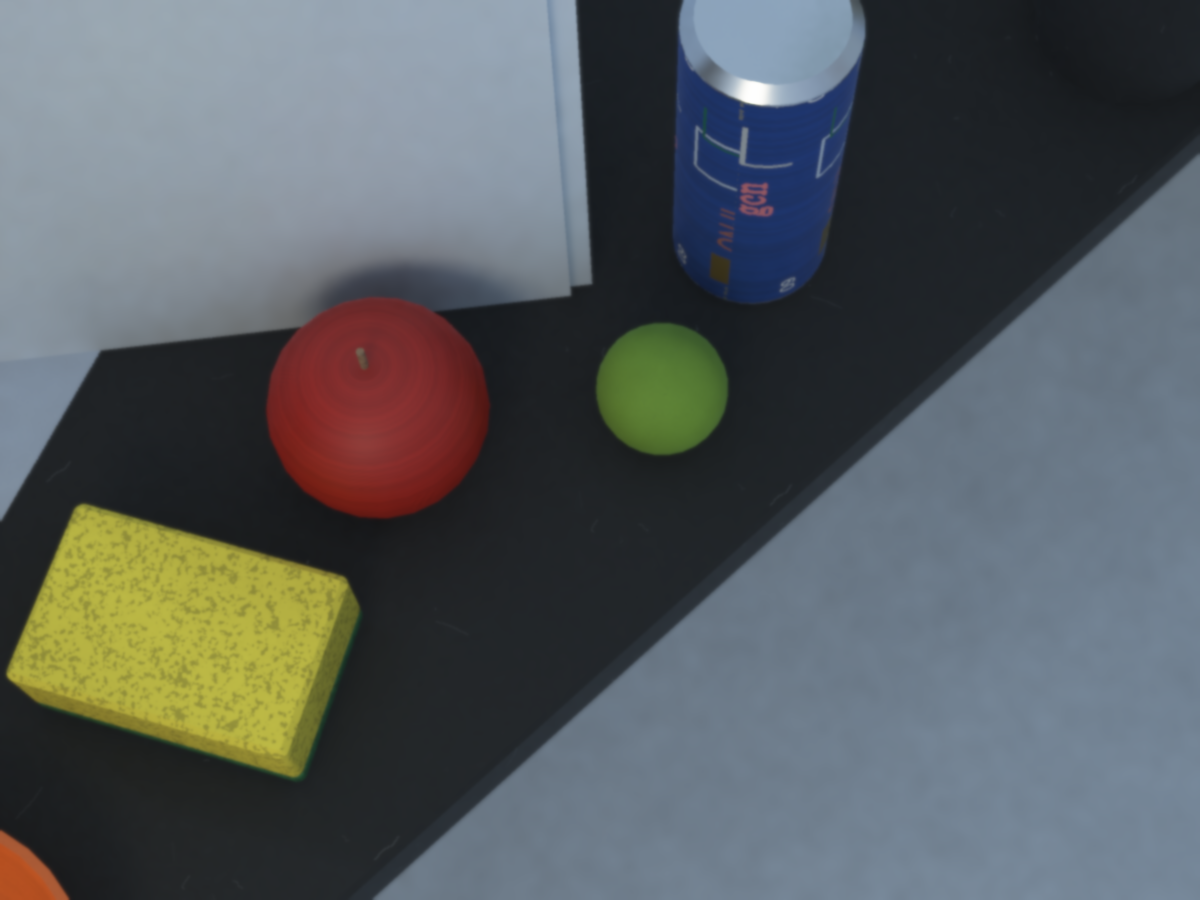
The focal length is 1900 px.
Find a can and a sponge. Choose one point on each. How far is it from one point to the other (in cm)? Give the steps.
Can: at (761, 139), depth ≈ 54.9 cm
Sponge: at (188, 641), depth ≈ 57.5 cm
Gap in the image plane ≈ 22.6 cm
Depth gap = 57.5 - 54.9 = 2.6 cm
Straight-line distance = √(gap in the image plane² + depth gap²) = √(22.6² + 2.6²) = 22.7 cm
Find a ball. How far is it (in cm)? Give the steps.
Pixel: (662, 388)
Edges: (662, 323), (662, 454)
Apparent size = 454 - 323 = 131 px
True size ≈ 4.2 cm
Depth = focal length × true size / apparent size = 1900 × 4.2 / 131 = 60.9 cm
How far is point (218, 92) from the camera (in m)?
0.516
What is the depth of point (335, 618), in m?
0.579
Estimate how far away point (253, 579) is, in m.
0.582
